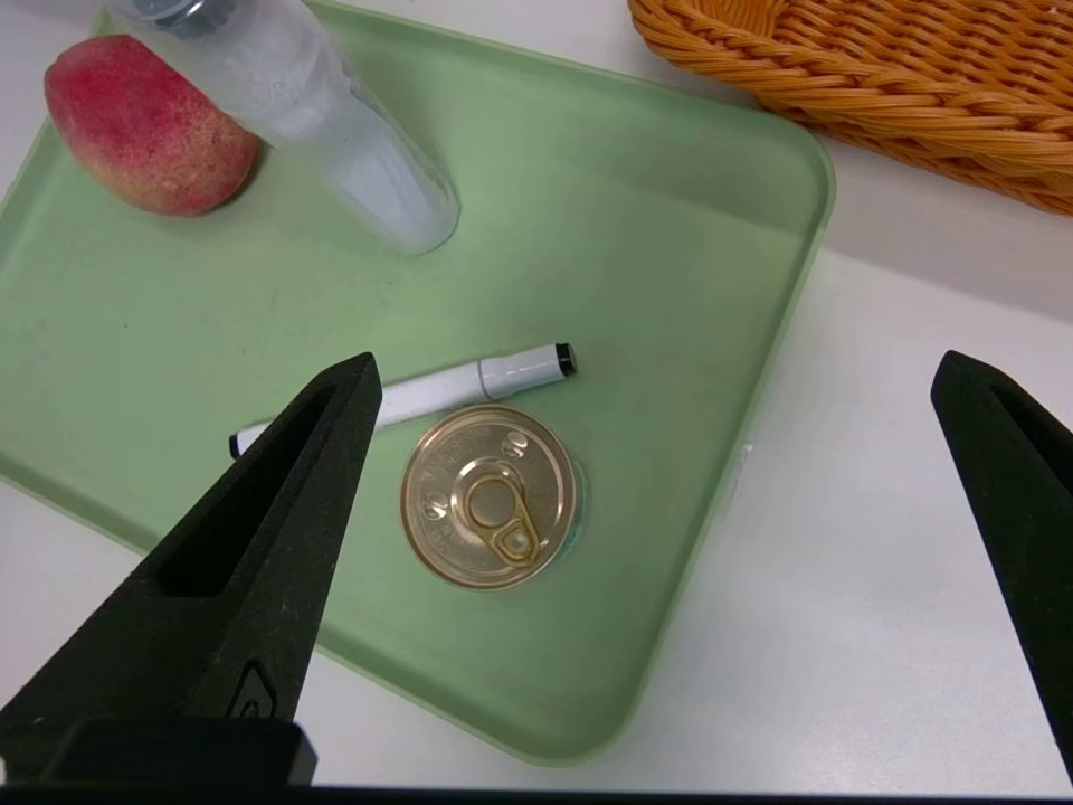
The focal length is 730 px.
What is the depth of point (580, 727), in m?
0.273
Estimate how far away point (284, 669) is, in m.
0.082
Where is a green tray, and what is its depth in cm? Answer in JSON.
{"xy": [141, 328], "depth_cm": 34.5}
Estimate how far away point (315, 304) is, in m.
0.329
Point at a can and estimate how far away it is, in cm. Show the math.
Position in the image: (488, 479)
Opposite edges: (409, 542), (567, 454)
Apparent size = √((567 − 409)² + (542 − 454)²) = 181 px
Actual size ≈ 6.6 cm
Depth = focal length × actual size / apparent size = 730 × 6.6 / 181 = 26.6 cm
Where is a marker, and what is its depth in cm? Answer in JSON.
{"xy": [488, 378], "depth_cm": 29.0}
